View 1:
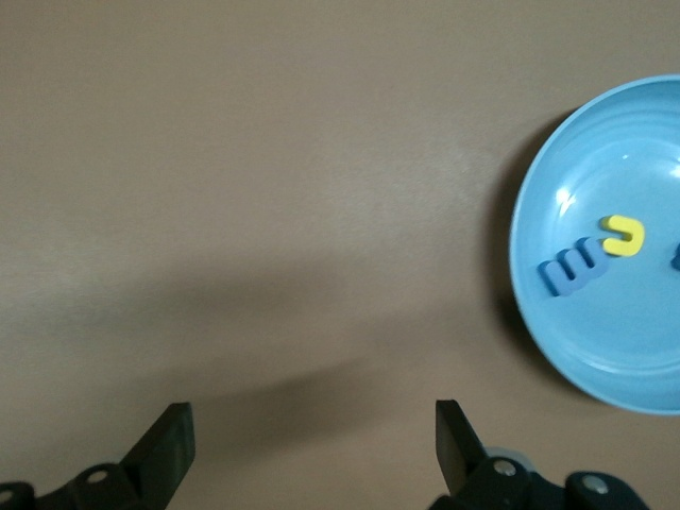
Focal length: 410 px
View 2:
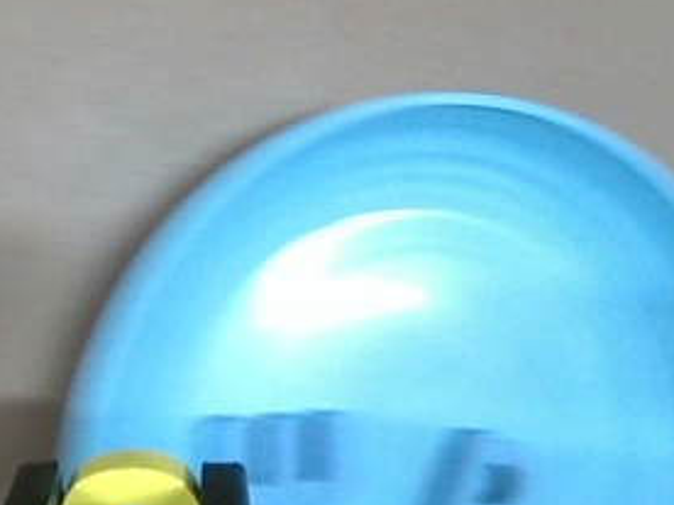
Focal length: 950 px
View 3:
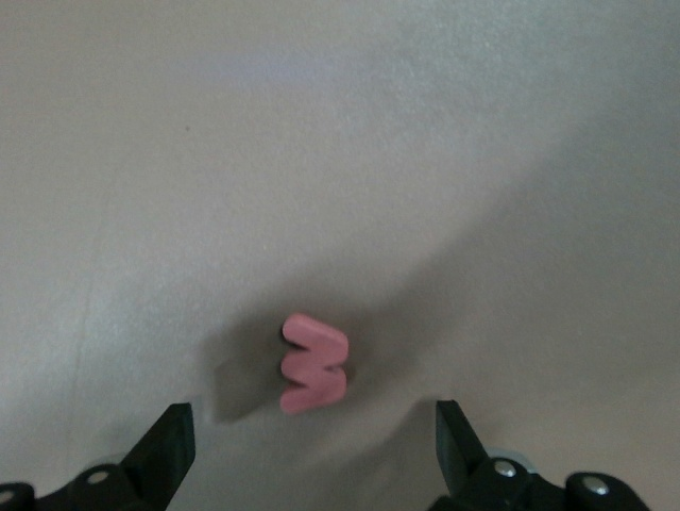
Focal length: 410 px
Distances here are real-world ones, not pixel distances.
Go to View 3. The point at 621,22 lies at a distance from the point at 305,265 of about 13.6 centimetres.
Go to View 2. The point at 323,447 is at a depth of 24.9 centimetres.
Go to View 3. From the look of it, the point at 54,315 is 16.0 centimetres from the camera.
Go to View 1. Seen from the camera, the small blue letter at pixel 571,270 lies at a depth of 24.6 centimetres.
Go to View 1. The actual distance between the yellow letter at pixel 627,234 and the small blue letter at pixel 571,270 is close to 4.2 centimetres.
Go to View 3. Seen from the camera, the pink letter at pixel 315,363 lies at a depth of 14.9 centimetres.
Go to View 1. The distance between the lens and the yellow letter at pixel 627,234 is 24.8 centimetres.
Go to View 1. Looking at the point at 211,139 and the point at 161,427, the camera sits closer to the point at 161,427.
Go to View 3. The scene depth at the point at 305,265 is 15.3 centimetres.
